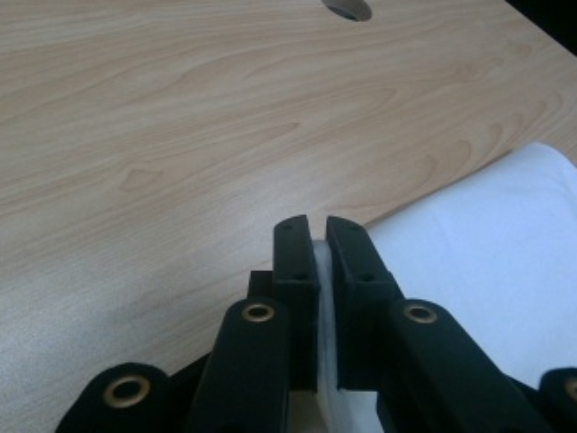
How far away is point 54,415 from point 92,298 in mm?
42

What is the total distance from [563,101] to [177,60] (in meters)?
0.348

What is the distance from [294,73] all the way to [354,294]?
8.84 inches

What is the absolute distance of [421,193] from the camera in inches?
9.46

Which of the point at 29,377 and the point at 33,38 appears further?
the point at 33,38

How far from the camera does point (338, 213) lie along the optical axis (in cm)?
21.2

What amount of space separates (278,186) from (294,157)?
0.082ft

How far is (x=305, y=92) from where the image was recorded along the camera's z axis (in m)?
0.261

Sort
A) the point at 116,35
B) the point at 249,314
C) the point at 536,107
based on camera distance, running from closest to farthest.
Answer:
the point at 249,314 < the point at 116,35 < the point at 536,107

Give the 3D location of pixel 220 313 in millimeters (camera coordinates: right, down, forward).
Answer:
(-28, 40, 163)

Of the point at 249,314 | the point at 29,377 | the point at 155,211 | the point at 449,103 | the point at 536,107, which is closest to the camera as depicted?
the point at 249,314

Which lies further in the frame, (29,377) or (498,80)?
(498,80)

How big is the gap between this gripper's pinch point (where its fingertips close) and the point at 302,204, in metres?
0.095

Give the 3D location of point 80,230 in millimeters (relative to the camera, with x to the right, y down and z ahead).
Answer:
(-89, 6, 164)

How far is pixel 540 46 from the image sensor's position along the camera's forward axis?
42.3 cm

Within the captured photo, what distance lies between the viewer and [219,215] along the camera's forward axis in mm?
189

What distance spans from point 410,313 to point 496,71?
36.9cm

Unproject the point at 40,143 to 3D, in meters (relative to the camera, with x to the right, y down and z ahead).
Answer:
(-0.117, -0.035, 0.181)

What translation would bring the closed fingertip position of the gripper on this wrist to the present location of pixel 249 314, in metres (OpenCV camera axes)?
(-0.014, 0.010, -0.042)

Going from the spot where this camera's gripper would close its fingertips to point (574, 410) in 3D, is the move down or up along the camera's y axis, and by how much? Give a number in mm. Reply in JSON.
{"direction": "down", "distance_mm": 18}

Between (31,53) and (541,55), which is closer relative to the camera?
(31,53)

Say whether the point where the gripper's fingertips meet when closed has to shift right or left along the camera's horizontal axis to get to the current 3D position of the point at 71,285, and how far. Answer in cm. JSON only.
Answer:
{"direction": "left", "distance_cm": 9.2}

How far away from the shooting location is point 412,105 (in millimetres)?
290

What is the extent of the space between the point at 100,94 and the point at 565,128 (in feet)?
1.195

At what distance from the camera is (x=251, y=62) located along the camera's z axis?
262 millimetres

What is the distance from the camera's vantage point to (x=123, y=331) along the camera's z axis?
5.82 inches

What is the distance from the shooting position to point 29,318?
0.460 ft
